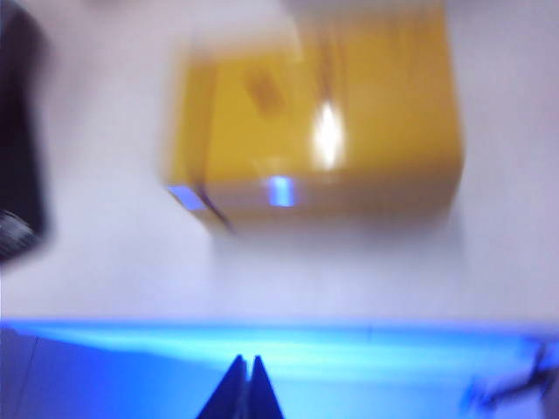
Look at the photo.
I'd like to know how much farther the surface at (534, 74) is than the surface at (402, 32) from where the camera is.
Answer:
approximately 0.04 m
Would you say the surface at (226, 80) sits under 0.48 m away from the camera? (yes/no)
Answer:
yes
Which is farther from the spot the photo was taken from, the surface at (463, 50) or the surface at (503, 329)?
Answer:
the surface at (463, 50)
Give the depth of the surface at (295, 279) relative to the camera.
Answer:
approximately 0.22 m
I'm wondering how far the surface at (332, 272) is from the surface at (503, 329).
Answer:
approximately 0.09 m
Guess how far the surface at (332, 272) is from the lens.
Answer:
approximately 0.22 m
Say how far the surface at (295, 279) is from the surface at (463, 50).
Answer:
approximately 0.18 m
